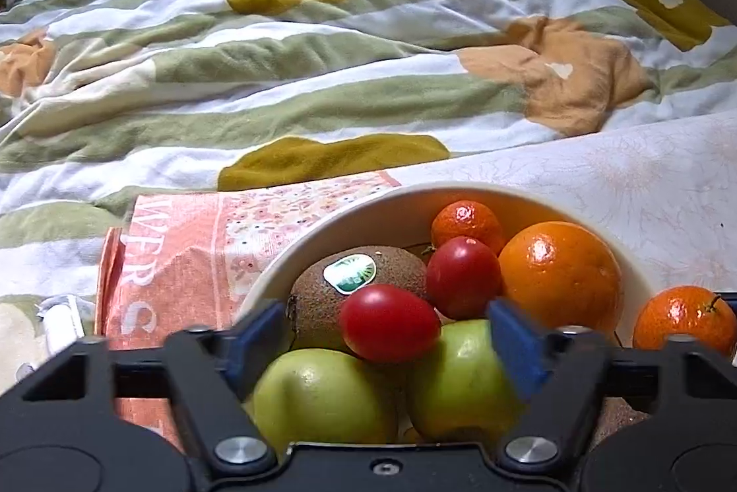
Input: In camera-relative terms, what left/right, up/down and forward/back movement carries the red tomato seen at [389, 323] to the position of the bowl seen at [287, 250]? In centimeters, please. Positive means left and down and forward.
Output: [4.5, -1.9, 5.4]
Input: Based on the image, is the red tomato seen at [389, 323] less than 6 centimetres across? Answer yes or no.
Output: yes
